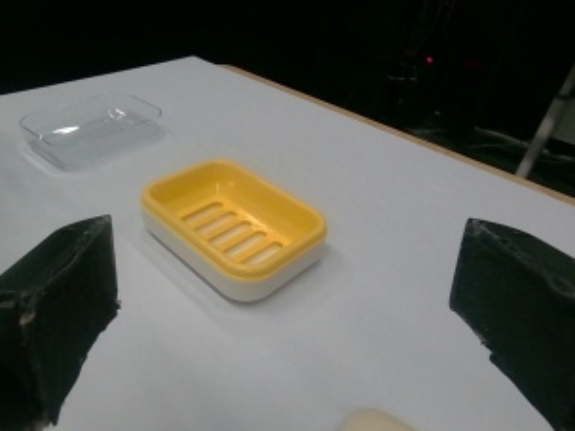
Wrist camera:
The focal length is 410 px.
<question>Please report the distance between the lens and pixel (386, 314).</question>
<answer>about 11.4 in</answer>
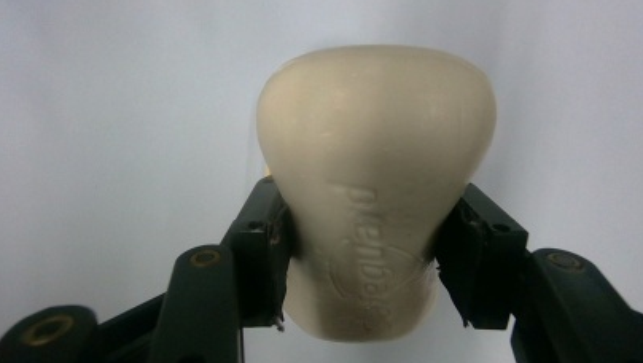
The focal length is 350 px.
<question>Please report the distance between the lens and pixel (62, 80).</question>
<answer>about 7.7 in</answer>
